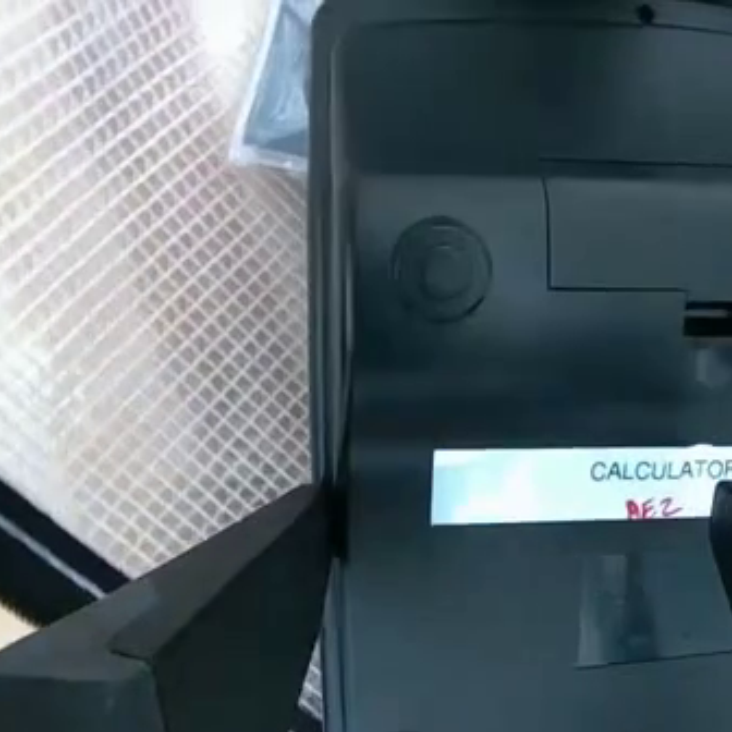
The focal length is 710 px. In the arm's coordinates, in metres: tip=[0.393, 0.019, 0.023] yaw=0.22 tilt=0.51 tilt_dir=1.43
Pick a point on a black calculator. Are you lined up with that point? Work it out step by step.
Black calculator: at (645, 436)
Where the gripper would land: (533, 515)
Error right in the picture ≈ 0.015 m
Error up in the picture ≈ 0.012 m
Picture right, in the arm's axes = (cos(yaw), sin(yaw)) = (cos(0.22), sin(0.22)) = (0.976, 0.218)
Picture up, in the arm's axes = (-sin(yaw), cos(yaw)) = (-0.218, 0.976)
Move = error right · picture right + error up · picture up = 0.015 · (0.976, 0.218) + 0.012 · (-0.218, 0.976) = (0.012, 0.015) m
Goal = tip + move = (0.393, 0.019) + (0.012, 0.015) = (0.405, 0.034) m
Length of the move = √(0.012² + 0.015²) = 0.019 m
Lined up (within 0.02 m)? 0.019 < 0.02, so yes
